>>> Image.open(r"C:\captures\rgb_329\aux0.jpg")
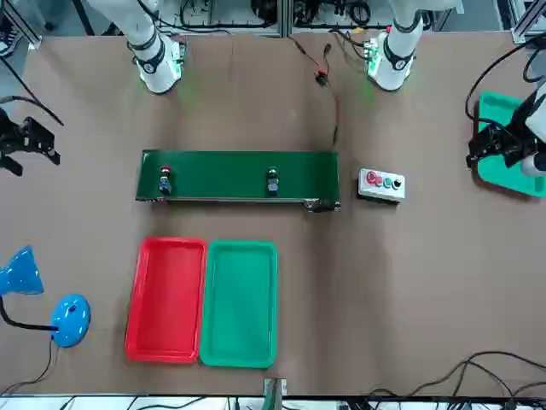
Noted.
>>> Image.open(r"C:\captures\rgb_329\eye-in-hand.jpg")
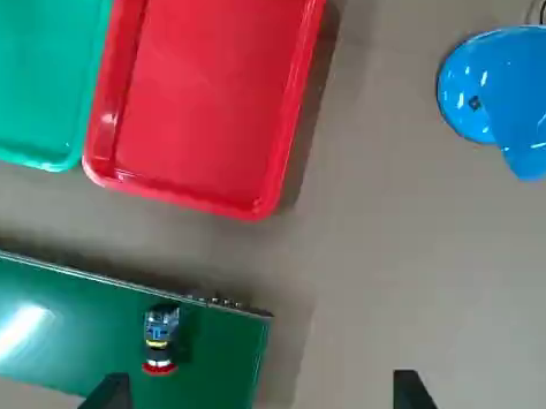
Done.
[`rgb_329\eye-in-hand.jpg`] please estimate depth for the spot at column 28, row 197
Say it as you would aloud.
six hundred thirty-one millimetres

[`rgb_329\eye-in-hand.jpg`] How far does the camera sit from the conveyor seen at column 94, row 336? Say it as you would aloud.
five hundred fifty-eight millimetres

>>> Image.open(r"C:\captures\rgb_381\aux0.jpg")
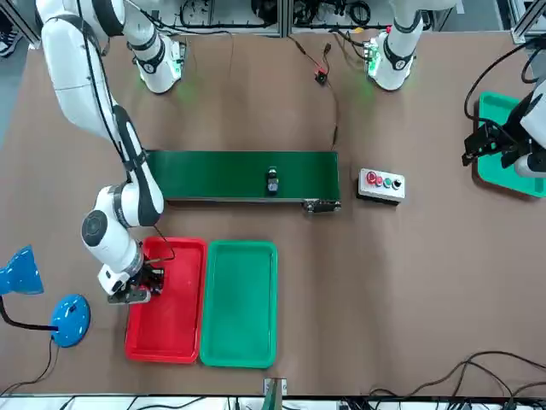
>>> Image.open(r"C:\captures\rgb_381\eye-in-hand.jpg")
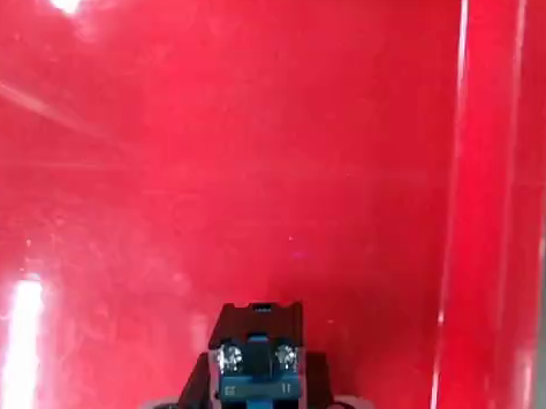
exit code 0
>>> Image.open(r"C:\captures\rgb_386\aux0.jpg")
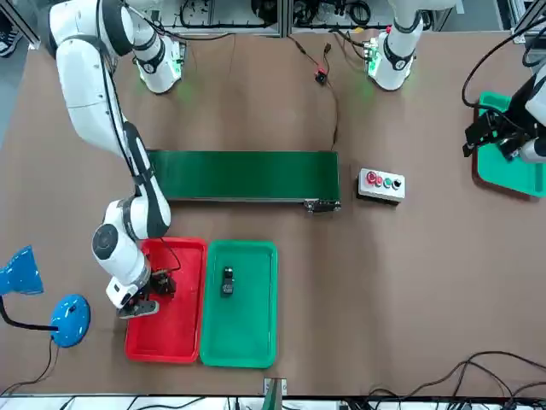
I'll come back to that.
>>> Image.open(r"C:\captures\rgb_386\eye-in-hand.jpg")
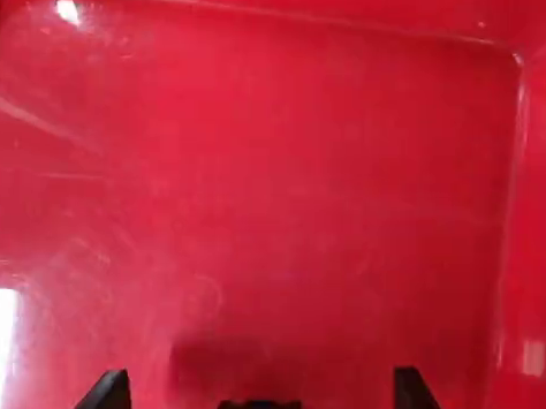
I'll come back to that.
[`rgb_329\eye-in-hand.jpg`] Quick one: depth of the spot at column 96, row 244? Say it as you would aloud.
six hundred twenty-three millimetres

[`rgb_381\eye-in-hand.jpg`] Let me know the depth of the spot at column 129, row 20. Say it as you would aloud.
one hundred ninety-eight millimetres

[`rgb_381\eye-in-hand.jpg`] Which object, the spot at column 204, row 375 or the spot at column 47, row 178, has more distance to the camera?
the spot at column 47, row 178

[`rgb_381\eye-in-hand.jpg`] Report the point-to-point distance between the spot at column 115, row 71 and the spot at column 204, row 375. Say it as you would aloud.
one hundred thirty-five millimetres

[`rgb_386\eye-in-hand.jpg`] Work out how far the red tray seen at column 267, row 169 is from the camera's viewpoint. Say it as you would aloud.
one hundred seventy millimetres

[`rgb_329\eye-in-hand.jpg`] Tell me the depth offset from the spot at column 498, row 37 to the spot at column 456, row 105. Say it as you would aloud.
two hundred seventy-two millimetres

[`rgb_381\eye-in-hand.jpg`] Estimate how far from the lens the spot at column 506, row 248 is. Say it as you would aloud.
one hundred fifty millimetres

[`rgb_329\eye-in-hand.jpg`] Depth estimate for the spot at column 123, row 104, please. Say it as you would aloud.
six hundred twelve millimetres

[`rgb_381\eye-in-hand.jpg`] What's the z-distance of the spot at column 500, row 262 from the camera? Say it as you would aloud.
one hundred fifty-one millimetres

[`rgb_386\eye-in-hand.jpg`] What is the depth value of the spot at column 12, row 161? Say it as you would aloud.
one hundred seventy-six millimetres

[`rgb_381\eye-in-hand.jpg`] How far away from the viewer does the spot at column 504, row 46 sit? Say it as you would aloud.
one hundred fifty-nine millimetres

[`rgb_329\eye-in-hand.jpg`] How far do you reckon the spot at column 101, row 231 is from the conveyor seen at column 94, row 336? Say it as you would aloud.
one hundred forty-three millimetres

